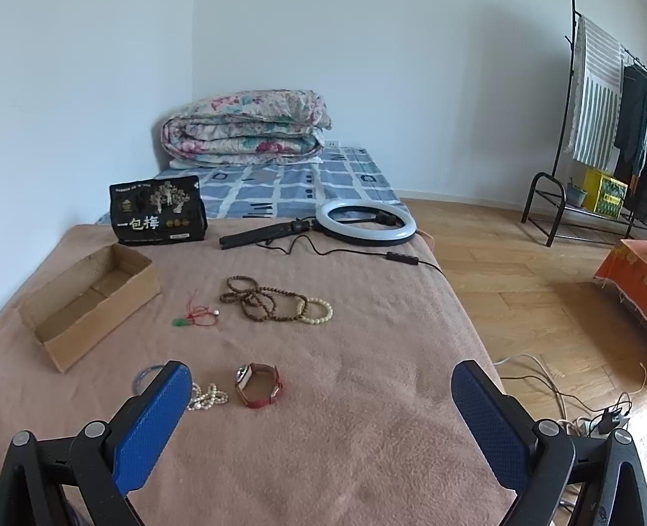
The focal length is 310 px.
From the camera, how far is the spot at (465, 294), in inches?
42 inches

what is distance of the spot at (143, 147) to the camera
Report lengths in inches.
42 inches

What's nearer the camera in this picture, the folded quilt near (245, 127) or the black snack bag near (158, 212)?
the black snack bag

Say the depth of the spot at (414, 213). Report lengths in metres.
1.67 metres

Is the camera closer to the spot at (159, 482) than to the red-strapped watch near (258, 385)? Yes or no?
yes

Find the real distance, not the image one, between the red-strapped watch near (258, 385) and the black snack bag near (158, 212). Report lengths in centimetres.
48 centimetres

